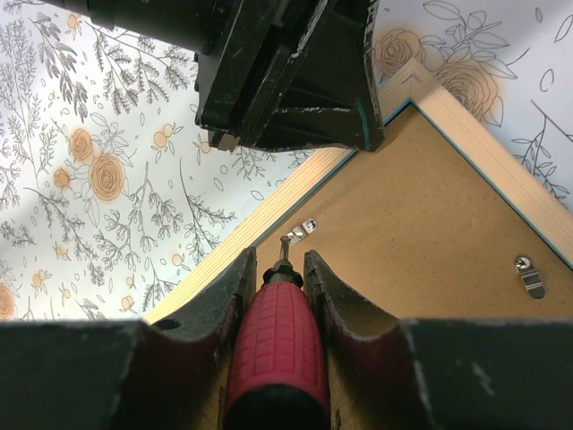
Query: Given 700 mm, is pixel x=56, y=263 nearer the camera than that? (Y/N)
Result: Y
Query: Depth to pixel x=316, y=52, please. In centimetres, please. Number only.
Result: 12.9
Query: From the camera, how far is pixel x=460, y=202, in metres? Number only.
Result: 0.184
